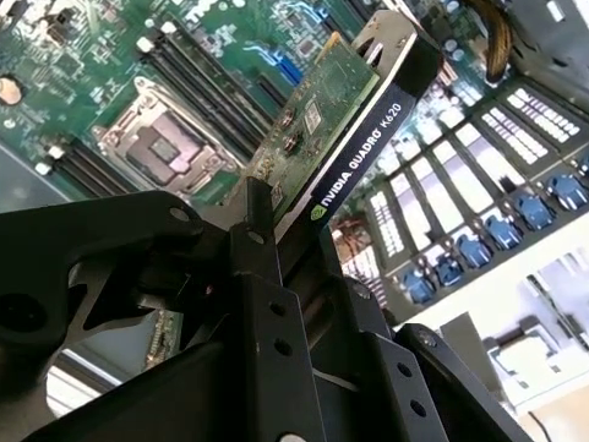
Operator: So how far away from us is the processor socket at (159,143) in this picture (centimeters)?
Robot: 38.1 centimeters
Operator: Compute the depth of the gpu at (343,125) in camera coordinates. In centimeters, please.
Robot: 12.8 centimeters
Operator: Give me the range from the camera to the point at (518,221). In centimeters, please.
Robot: 29.3 centimeters
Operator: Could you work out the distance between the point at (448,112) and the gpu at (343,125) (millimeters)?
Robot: 277 millimeters
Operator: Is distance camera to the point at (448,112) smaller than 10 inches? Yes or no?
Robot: No
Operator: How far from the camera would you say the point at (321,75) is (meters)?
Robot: 0.157 meters
